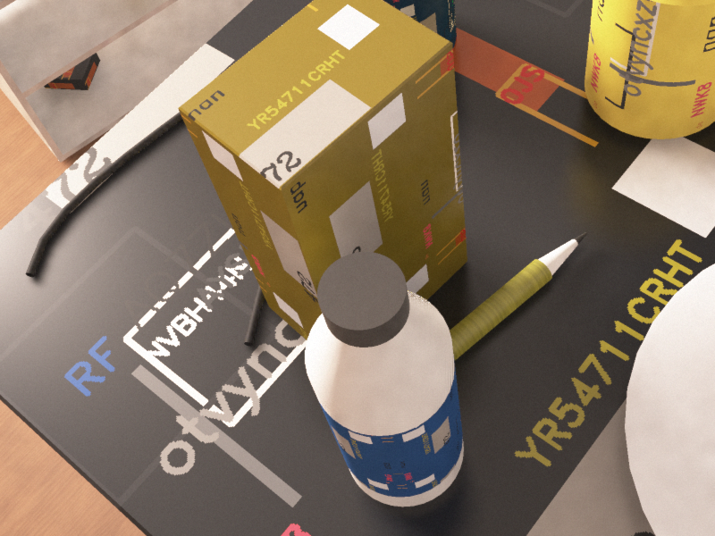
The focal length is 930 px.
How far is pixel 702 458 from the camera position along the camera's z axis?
0.410 m

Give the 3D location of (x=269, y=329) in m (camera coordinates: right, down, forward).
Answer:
(-0.046, 0.032, 0.484)

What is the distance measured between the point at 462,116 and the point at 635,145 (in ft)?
0.321

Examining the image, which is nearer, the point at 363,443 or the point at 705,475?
the point at 363,443

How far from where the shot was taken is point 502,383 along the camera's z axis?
451mm

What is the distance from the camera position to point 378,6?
36.5 centimetres

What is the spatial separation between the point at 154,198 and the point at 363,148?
0.224 m

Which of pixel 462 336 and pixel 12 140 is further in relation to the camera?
pixel 12 140

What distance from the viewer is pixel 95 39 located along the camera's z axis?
1534 mm

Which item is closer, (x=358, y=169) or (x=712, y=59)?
(x=358, y=169)

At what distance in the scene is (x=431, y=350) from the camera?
333 mm

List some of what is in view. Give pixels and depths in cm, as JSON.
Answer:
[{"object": "box", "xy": [337, 151], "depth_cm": 33.8}]

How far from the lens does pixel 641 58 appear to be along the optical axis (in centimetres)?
45.9

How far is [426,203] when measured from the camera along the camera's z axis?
0.414 m

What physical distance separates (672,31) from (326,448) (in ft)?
0.841

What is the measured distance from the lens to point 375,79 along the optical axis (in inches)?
13.61

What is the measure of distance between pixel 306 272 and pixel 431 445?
0.086 m

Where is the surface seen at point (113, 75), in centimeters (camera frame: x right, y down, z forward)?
(-45.0, -35.6, 171.4)
